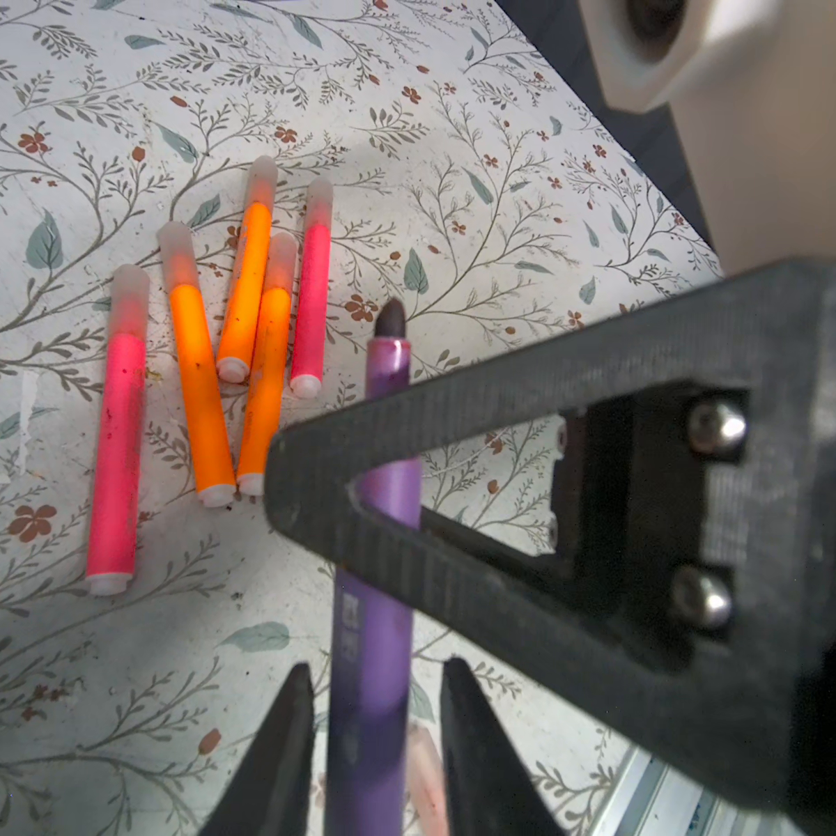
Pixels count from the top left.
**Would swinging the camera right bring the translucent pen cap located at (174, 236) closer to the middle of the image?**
no

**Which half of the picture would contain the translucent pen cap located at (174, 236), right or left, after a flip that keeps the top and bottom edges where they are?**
right

